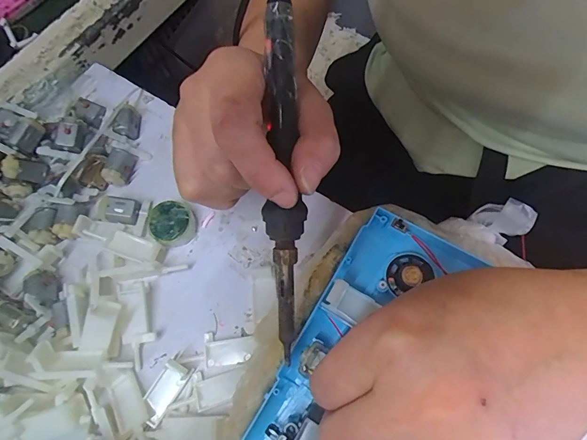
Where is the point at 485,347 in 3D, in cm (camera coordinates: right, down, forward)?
(6.7, 4.4, 13.0)

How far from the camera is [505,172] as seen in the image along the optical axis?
1.056 ft

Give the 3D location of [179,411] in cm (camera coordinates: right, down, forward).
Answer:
(-7.3, 12.3, 23.9)

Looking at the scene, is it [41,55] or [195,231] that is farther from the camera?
[41,55]

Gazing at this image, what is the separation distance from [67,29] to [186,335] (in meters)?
0.32

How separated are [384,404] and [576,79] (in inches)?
7.41

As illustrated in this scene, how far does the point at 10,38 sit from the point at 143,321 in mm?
317

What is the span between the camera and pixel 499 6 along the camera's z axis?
0.18m

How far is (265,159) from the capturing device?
0.533ft

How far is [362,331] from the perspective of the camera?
0.15 m

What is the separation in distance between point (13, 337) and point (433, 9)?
33.9 centimetres

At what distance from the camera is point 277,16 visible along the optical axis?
179mm

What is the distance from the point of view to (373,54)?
1.293 ft

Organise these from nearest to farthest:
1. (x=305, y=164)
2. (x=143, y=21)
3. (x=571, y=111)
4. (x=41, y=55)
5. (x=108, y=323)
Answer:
(x=305, y=164)
(x=571, y=111)
(x=108, y=323)
(x=41, y=55)
(x=143, y=21)

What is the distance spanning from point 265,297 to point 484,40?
20.4 centimetres

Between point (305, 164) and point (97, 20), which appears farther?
point (97, 20)

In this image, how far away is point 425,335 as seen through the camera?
130mm

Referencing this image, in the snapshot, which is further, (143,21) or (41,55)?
(143,21)

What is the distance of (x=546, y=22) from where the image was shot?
17.5 cm

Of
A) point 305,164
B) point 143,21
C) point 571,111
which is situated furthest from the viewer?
point 143,21

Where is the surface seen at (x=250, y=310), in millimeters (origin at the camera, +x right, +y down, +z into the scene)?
(-31, 64, 266)

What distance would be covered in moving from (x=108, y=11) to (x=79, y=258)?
0.814 feet

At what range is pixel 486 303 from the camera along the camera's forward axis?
0.458 ft
